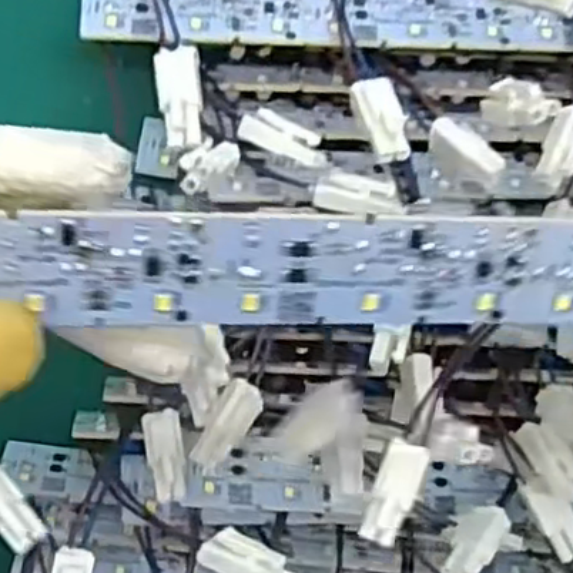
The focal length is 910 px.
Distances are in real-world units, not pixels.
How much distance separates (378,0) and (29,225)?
6.39 inches

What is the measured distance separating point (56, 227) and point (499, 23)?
6.86 inches

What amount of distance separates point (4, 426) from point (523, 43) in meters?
0.199

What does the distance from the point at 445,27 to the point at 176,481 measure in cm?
15.6

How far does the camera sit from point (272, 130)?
257 millimetres

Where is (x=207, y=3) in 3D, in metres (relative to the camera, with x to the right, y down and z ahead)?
(-0.023, -0.083, 0.279)

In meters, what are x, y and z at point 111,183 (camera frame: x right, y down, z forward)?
(-0.032, -0.019, 0.170)

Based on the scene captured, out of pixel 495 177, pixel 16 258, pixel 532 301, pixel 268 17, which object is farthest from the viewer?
pixel 268 17

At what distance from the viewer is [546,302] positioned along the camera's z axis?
186 millimetres

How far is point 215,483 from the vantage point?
261 millimetres

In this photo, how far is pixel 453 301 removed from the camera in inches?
7.25

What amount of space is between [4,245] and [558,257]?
10.5cm

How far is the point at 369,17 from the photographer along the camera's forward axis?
280 mm

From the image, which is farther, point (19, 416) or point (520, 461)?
point (19, 416)

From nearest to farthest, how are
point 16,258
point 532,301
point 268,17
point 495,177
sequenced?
point 16,258 → point 532,301 → point 495,177 → point 268,17

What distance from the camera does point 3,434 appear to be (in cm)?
28.7

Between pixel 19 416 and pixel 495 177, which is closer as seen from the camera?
pixel 495 177

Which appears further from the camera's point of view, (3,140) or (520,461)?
(520,461)

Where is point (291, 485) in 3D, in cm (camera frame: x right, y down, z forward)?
(0.1, 5.9, 26.7)

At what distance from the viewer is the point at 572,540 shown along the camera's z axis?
0.255 m

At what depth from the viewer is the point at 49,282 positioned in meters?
0.168

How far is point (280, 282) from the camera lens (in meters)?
0.176

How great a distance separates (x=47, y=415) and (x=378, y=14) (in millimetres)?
163
